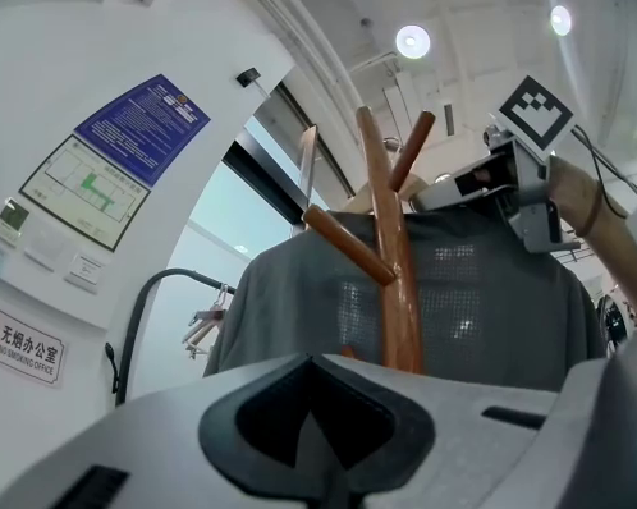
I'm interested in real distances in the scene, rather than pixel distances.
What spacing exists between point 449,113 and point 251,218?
3804 millimetres

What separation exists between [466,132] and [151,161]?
494.3 centimetres

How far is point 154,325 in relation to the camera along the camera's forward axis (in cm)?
57.0

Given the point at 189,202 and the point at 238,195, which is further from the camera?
the point at 238,195

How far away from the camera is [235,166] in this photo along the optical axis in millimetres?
1249

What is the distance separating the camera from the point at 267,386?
2.66 inches

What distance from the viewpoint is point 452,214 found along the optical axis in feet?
0.580

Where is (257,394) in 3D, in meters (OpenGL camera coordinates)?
(-0.023, -0.054, -0.062)

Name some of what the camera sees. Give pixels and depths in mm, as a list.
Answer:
- rack (395,283): 158 mm

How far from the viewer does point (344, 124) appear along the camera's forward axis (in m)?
2.957

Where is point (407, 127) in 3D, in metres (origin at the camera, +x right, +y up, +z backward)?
(1.755, 2.502, -3.261)

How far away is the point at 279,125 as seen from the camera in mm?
2447

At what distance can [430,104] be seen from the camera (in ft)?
8.965

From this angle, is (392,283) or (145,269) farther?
(145,269)

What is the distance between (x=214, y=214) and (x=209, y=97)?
2.046 feet

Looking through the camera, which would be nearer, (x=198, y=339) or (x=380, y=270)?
(x=380, y=270)

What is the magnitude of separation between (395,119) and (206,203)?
3.801 m

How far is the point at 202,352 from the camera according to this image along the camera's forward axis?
509 mm
